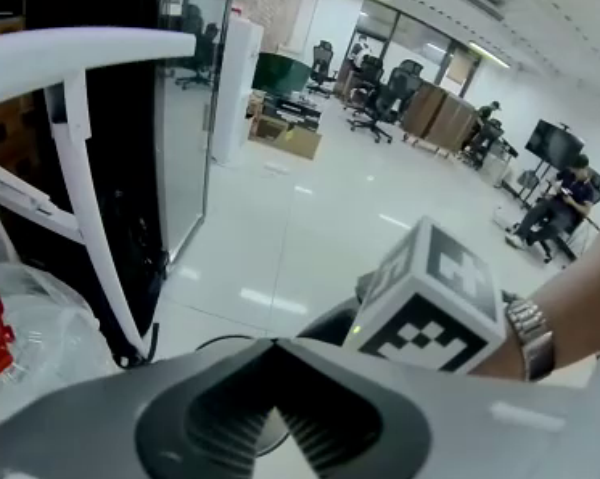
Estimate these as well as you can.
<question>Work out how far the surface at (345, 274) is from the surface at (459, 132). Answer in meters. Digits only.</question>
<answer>4.023</answer>
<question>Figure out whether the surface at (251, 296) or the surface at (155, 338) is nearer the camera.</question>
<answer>surface at (155, 338)</answer>
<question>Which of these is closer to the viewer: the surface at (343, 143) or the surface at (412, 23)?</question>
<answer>surface at (343, 143)</answer>
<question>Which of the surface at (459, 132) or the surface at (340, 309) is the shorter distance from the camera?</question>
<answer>surface at (340, 309)</answer>
